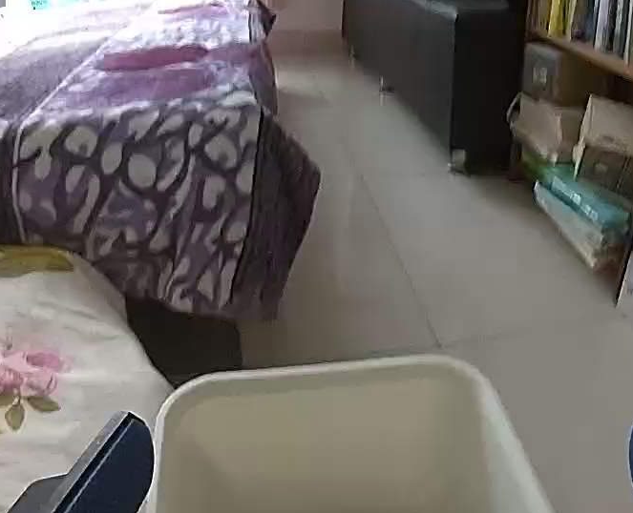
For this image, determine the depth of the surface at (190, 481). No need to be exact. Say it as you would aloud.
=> Thirty-eight centimetres
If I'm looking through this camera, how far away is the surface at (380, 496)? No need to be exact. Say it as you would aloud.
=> Forty-five centimetres
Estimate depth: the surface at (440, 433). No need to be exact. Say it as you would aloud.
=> Forty-two centimetres
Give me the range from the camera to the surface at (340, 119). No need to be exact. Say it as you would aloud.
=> One hundred sixty-nine centimetres
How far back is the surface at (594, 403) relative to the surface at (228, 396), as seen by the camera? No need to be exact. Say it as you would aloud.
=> Thirty-one centimetres
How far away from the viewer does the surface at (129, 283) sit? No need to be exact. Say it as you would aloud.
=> Sixty-four centimetres
